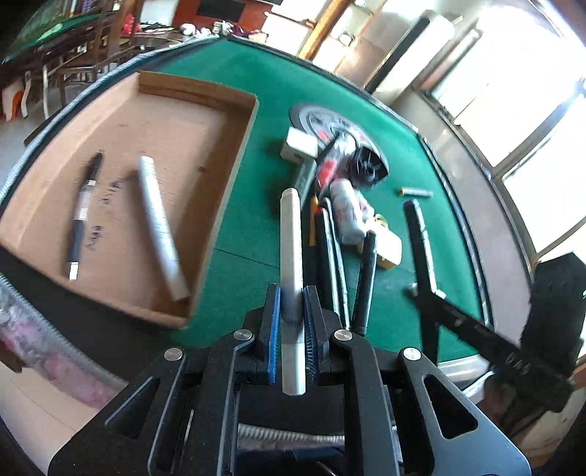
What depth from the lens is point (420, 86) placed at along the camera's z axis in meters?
1.511

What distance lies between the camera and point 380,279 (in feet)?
0.820

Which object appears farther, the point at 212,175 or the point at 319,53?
the point at 319,53

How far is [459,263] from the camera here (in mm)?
378

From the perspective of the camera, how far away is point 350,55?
1588 millimetres

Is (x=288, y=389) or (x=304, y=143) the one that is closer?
(x=288, y=389)

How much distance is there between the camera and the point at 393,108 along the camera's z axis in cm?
175.4

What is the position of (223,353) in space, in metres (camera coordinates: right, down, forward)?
(-0.023, 0.038, 0.067)

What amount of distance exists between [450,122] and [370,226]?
5.820 feet

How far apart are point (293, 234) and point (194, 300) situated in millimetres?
72

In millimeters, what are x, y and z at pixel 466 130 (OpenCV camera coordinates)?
(1281, -800, 1149)

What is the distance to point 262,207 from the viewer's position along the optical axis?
0.226m

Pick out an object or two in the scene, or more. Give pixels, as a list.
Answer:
- cardboard tray [223,183]

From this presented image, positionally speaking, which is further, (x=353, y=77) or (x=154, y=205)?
(x=353, y=77)

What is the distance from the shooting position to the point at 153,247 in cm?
15.5

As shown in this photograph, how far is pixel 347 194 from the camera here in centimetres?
25.1

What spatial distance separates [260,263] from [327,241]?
0.066 metres

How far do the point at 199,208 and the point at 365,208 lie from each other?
194mm
